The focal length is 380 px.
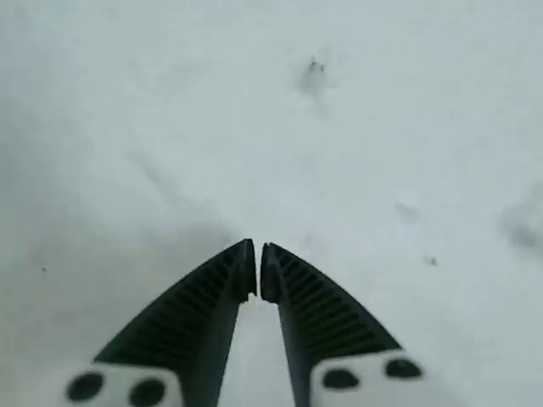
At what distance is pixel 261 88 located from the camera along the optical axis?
0.135 metres

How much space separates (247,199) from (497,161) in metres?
0.096

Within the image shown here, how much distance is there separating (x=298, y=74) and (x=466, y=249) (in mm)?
95

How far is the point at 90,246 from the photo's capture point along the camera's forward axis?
0.142 m

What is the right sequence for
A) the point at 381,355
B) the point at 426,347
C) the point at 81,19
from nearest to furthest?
the point at 381,355 < the point at 81,19 < the point at 426,347

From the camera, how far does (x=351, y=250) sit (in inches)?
5.89

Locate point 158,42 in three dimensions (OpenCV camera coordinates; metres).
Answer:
(-0.036, -0.052, 0.129)

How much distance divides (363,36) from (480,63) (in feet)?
0.146

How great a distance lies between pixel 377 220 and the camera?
14.8 cm

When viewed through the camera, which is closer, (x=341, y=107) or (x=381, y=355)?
(x=381, y=355)

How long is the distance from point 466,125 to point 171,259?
121 millimetres

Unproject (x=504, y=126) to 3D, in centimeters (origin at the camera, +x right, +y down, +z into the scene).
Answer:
(8.9, -2.7, 14.5)

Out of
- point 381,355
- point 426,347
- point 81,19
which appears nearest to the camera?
point 381,355

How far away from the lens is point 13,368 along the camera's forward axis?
0.150m

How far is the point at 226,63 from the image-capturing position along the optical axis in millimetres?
132

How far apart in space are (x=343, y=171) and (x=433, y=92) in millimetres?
43

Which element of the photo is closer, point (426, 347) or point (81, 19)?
point (81, 19)

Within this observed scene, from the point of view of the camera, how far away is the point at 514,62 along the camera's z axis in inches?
5.54

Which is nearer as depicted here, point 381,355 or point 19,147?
point 381,355

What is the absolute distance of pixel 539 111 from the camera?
0.473 ft

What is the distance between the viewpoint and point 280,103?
0.448 feet

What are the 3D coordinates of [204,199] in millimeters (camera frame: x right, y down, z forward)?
(-23, 1, 139)

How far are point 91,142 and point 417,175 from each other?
118mm
